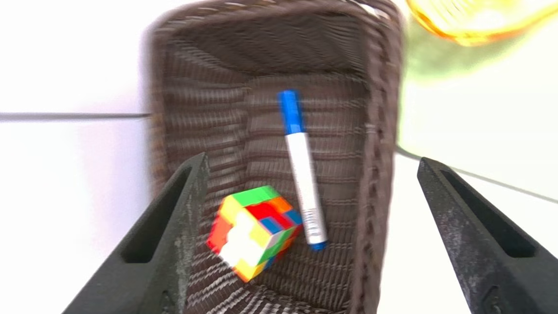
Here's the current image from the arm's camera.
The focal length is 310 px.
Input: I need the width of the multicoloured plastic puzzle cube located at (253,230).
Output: approx. 3.2 inches
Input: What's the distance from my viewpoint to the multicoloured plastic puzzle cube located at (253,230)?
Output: approx. 10.4 inches
